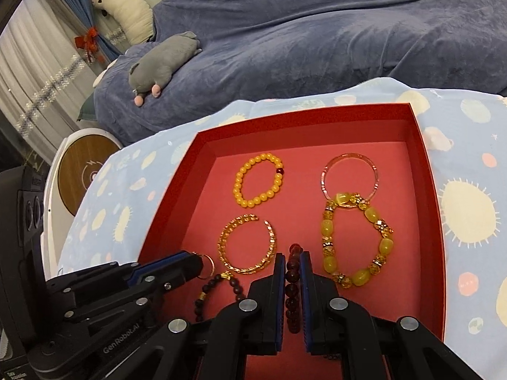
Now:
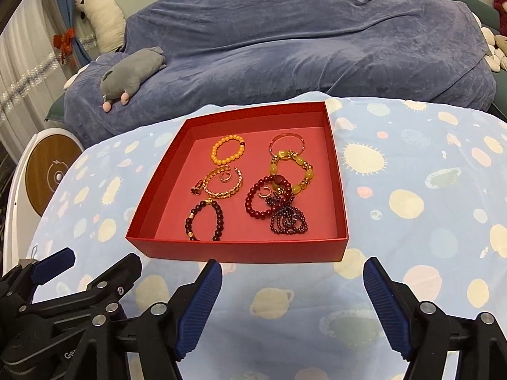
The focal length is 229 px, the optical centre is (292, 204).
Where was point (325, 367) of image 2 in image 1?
out of view
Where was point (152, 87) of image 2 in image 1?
[185, 75]
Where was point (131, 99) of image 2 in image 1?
[164, 91]
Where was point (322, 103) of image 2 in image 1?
[407, 106]
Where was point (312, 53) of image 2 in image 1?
[368, 25]
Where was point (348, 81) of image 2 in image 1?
[416, 59]
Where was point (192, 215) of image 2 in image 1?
[204, 296]
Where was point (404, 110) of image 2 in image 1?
[506, 113]
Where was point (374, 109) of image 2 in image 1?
[471, 111]
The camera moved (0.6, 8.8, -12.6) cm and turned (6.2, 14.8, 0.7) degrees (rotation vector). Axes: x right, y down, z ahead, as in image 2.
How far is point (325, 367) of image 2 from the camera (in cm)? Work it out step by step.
Match in image 1: out of view, so can't triangulate
Estimated depth ≈ 16.4 cm
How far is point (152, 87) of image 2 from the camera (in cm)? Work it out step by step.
Match in image 1: (185, 75)
Lens distortion: too large to triangulate
Estimated depth ≈ 79.2 cm
